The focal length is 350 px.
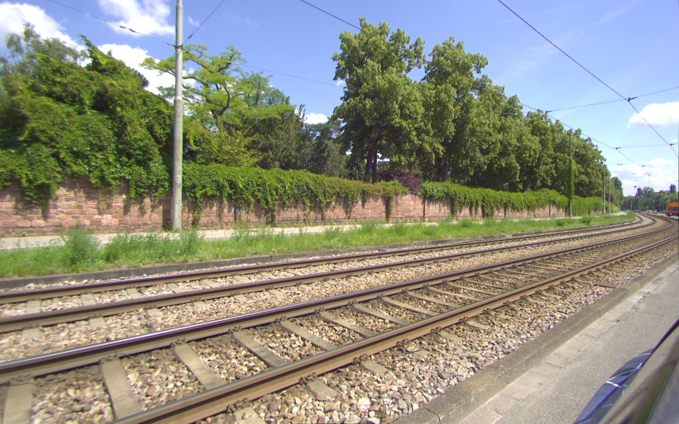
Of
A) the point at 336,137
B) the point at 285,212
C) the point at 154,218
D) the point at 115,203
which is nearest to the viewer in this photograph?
the point at 115,203

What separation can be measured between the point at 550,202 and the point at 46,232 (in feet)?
163

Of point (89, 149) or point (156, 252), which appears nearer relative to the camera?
point (156, 252)

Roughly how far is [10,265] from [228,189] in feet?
29.7

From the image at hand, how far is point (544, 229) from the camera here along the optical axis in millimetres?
20604

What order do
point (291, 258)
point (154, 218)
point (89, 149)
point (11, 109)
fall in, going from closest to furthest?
point (291, 258), point (11, 109), point (89, 149), point (154, 218)

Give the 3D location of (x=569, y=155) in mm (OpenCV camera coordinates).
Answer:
(37780, -8194, 56571)

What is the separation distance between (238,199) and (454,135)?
2590 centimetres

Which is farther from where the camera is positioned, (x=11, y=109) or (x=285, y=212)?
(x=285, y=212)

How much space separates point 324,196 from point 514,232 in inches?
387

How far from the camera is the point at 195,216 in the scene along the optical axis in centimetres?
1411

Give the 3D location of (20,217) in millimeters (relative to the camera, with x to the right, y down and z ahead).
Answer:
(-9528, 274, 10649)

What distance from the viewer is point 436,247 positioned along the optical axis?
12.2 m

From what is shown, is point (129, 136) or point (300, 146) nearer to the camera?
point (129, 136)

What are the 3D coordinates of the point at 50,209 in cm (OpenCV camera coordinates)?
(-900, 5, 1111)

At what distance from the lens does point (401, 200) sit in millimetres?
23644

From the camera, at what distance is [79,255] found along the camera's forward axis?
6771 mm

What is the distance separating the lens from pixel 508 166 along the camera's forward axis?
4041 centimetres

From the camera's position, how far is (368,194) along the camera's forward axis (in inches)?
833

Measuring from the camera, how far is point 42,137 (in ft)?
35.0

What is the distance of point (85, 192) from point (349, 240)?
8.96 meters

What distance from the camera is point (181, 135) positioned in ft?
44.4

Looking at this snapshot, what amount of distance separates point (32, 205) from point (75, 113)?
316cm
